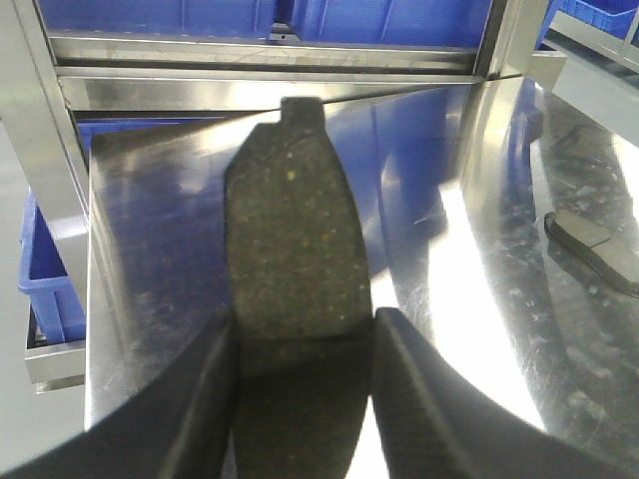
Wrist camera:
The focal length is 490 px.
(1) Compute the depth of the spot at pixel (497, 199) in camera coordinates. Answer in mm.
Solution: 505mm
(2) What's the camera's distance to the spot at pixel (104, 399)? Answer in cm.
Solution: 32.5cm
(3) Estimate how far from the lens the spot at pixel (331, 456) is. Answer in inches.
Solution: 4.8in
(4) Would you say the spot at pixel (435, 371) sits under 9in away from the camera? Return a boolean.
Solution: True
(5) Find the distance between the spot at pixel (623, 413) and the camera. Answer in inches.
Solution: 12.9in
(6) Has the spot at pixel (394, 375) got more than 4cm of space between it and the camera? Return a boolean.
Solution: True
